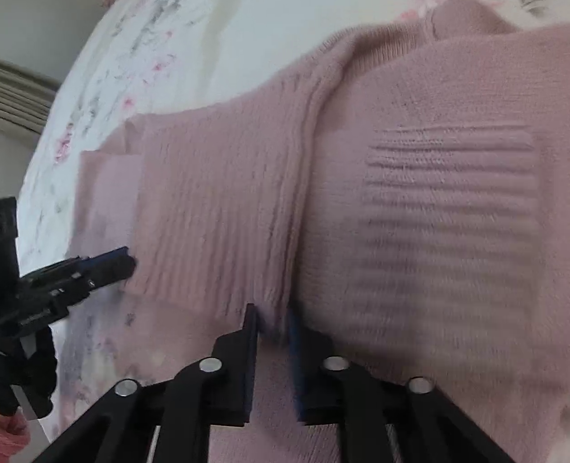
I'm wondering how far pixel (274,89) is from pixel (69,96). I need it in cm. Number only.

76

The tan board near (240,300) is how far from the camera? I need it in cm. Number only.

not visible

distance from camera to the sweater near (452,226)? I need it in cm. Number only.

8

